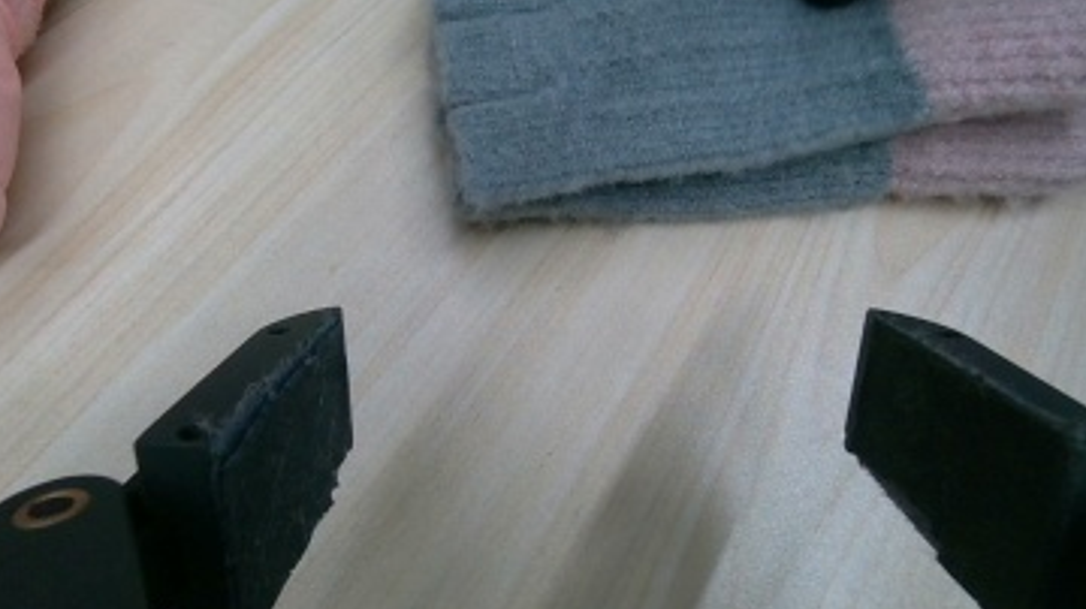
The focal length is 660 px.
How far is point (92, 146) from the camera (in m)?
0.142
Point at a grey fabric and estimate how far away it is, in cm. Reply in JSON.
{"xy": [665, 97], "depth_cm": 14.1}
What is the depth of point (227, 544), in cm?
6.2
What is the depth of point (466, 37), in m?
0.146
